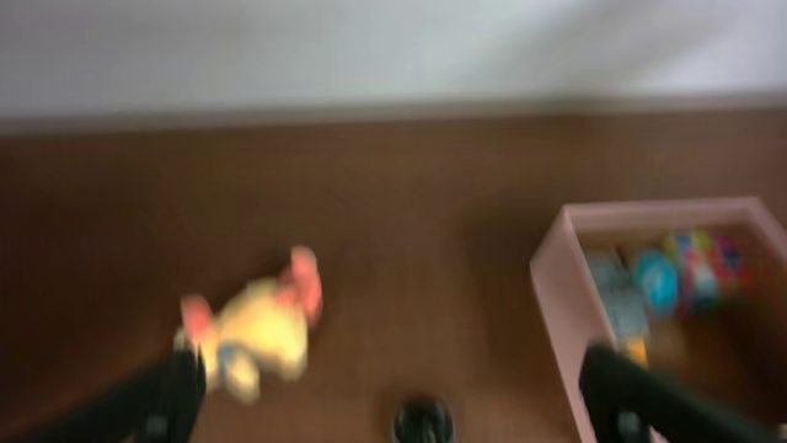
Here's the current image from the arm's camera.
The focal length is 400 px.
**Would the gripper have to move left or right to meet the plush animal seen at x=250, y=339? Tell me briefly.**
Going by the photo, left.

**How far ahead, along the approach direction, is the plush animal seen at x=250, y=339 from the gripper fingers? Tell me briefly.**
Approximately 0.198 meters.

